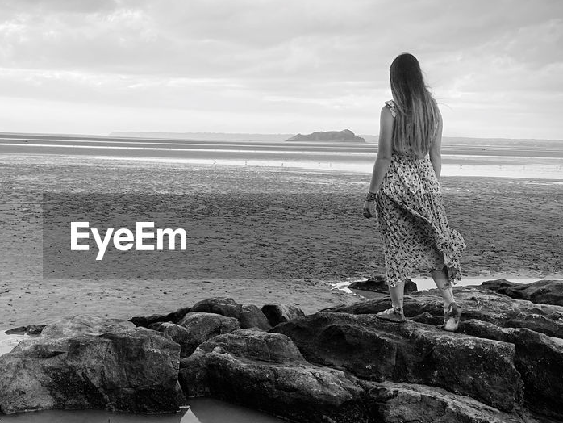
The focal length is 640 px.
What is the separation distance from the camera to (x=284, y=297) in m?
10.3

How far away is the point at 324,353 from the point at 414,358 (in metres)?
0.89

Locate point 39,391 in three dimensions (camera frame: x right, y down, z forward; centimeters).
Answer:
(-223, 167, 562)

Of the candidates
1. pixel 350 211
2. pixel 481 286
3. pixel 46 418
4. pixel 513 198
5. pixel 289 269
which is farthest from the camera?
pixel 513 198

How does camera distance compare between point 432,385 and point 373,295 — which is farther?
point 373,295

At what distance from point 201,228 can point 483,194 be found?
15.8m

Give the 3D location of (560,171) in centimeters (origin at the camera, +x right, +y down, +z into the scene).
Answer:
(1954, -275, 4837)

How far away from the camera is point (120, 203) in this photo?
21.3m

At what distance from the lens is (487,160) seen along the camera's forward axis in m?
65.8

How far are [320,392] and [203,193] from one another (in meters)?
19.9

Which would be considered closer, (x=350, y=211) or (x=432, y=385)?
(x=432, y=385)

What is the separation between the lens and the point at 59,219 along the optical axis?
56.2 ft

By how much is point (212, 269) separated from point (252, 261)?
1194 millimetres

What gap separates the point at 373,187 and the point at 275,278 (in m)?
5.19

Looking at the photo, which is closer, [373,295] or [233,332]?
[233,332]

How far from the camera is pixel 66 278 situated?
418 inches

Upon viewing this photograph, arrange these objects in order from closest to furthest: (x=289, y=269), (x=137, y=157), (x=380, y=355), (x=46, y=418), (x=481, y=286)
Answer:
1. (x=46, y=418)
2. (x=380, y=355)
3. (x=481, y=286)
4. (x=289, y=269)
5. (x=137, y=157)

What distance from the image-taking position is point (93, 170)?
35.4 metres

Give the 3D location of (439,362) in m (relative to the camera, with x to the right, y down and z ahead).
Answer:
(1.48, 1.44, 6.24)

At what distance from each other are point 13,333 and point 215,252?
642 cm

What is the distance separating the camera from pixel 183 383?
6.22 metres

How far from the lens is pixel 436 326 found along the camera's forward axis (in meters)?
7.06

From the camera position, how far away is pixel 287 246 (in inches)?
582
